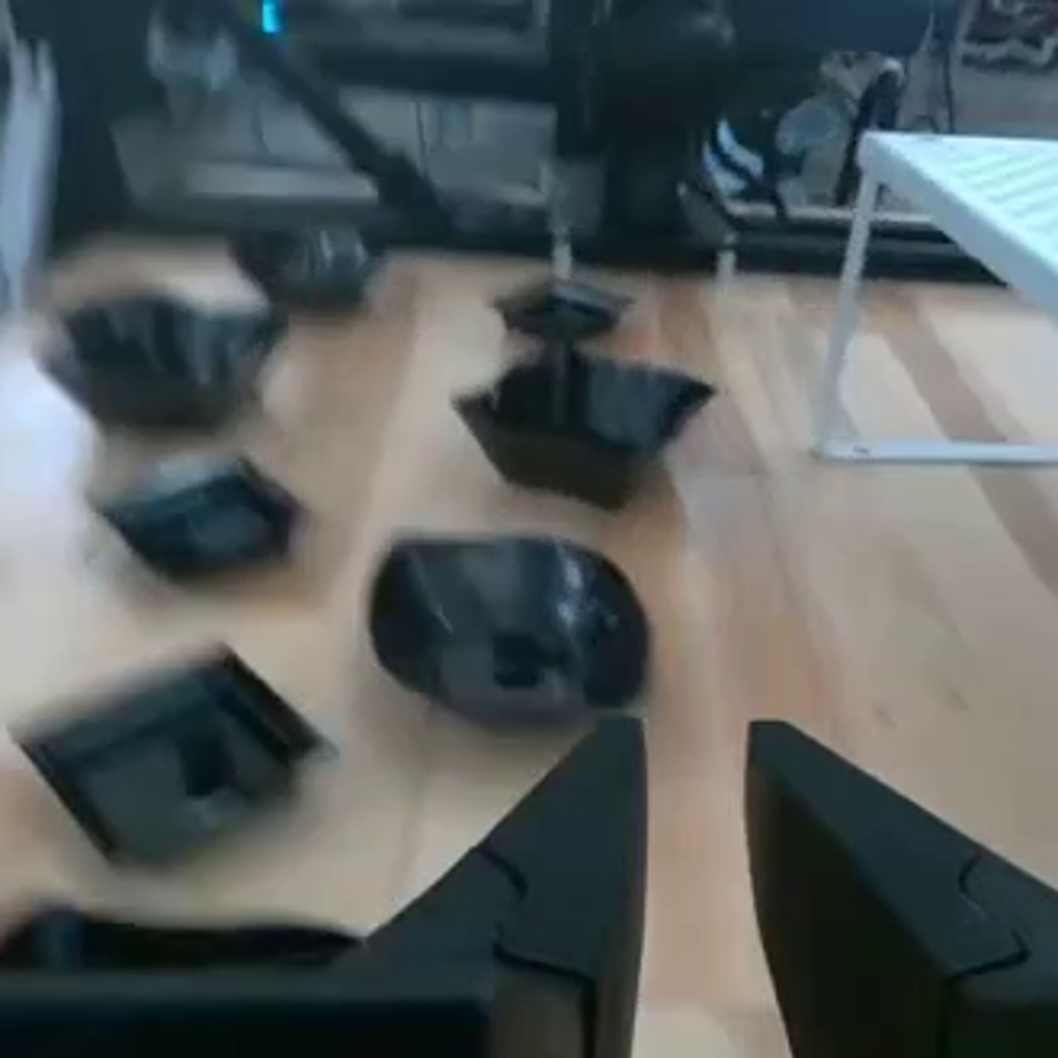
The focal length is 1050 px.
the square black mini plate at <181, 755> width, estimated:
6.0 cm.
